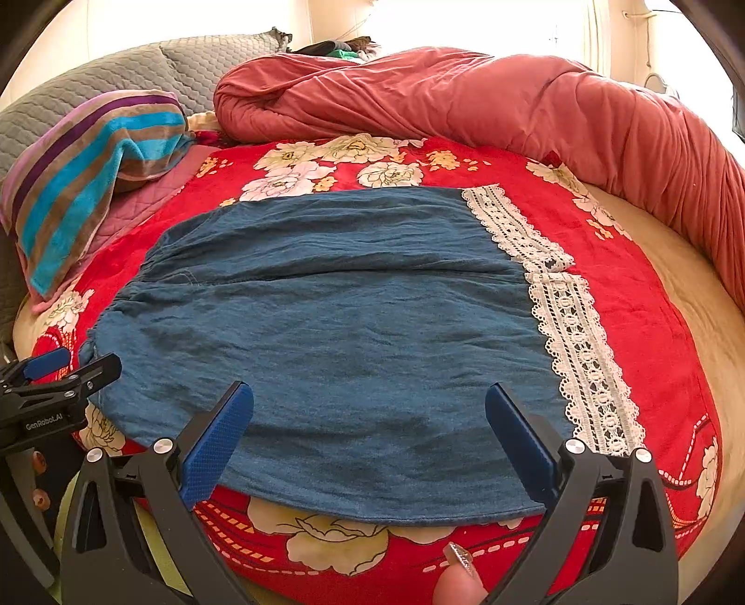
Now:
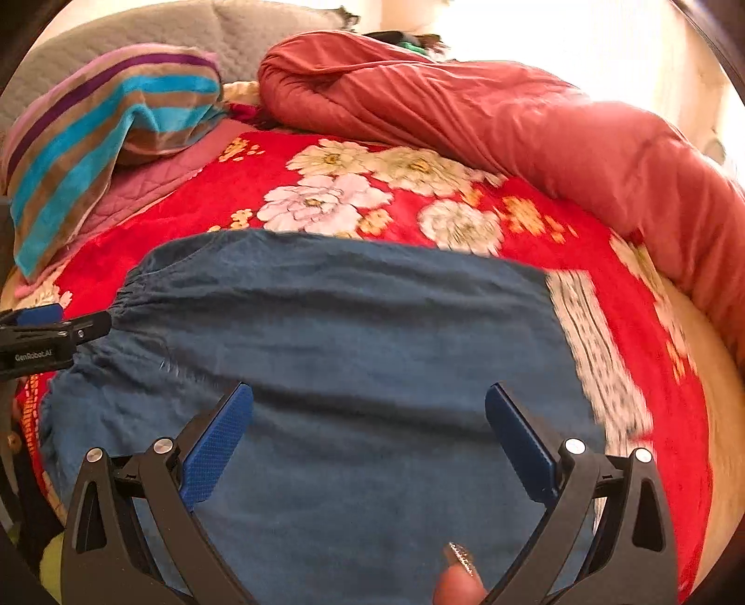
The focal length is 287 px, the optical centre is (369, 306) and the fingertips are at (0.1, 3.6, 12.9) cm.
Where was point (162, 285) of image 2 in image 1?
[179, 244]
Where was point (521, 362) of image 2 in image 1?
[439, 237]
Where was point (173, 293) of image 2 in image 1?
[190, 244]
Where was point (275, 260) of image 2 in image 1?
[258, 216]
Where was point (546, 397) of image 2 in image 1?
[465, 253]
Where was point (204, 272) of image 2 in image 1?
[209, 230]
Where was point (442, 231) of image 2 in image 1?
[375, 181]
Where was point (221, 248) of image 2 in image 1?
[218, 218]
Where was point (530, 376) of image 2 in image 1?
[448, 244]
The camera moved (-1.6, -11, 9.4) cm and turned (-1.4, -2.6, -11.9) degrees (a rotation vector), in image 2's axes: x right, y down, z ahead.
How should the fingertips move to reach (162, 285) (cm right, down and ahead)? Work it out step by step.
Same point in image 1: (179, 244)
Lens distortion: too large to triangulate
Depth by eye ~ 20.8 cm
Right of the camera ~ -18.6 cm
Down from the camera ~ -1.9 cm
From the fingertips = (right, down, depth) - fingertips = (-18.6, -1.9, 20.8) - (0.1, 3.6, 12.9) = (-18.7, -5.5, 7.9) cm
Between the fingers? no
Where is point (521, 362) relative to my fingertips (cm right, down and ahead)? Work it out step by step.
Same point in image 1: (439, 237)
Lens distortion: too large to triangulate
Depth by eye ~ 20.4 cm
Right of the camera ~ 12.2 cm
Down from the camera ~ 4.5 cm
From the fingertips = (right, down, depth) - fingertips = (12.2, 4.5, 20.4) - (0.1, 3.6, 12.9) = (12.1, 0.9, 7.5) cm
Between the fingers? no
